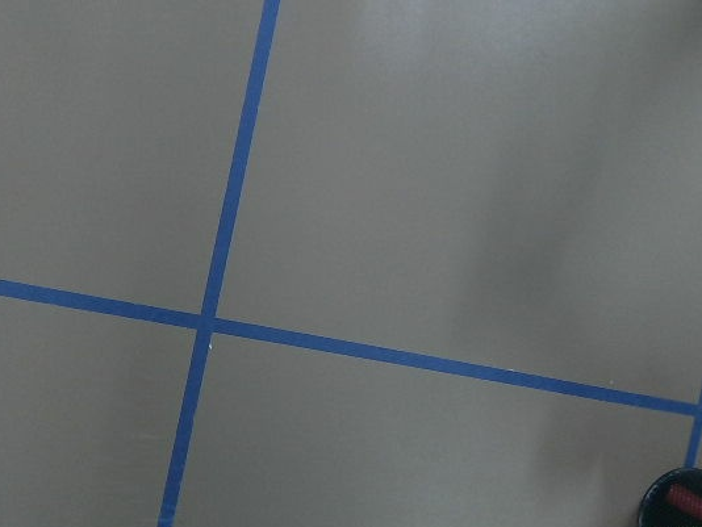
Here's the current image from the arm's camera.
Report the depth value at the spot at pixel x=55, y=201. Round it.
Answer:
It's 38 cm away.
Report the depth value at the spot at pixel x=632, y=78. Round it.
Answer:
It's 47 cm away.
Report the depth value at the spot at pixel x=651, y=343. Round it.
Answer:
It's 49 cm away.
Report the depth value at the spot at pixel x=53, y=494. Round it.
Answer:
It's 39 cm away.
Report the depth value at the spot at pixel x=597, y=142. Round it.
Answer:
It's 47 cm away.
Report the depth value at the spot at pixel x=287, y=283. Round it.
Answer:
It's 42 cm away.
